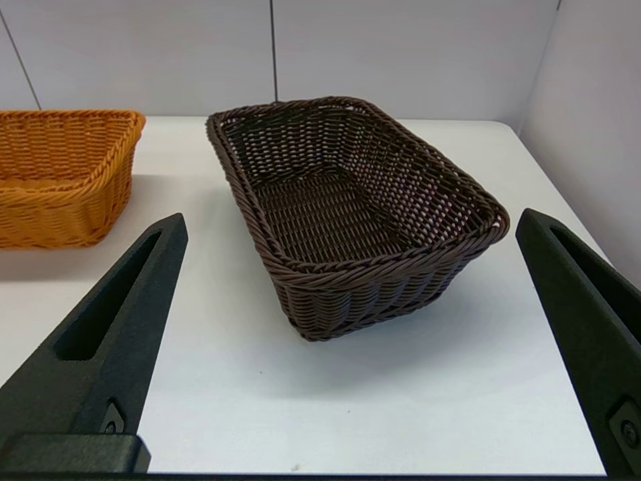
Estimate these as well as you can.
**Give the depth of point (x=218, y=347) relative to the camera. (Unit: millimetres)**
around 341 mm

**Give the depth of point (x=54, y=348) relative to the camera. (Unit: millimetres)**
around 77 mm

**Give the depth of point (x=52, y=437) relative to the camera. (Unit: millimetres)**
around 60 mm

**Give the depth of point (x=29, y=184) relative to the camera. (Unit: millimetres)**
around 532 mm

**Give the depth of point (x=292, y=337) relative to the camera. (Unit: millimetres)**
around 349 mm

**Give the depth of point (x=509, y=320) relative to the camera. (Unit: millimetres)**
around 364 mm

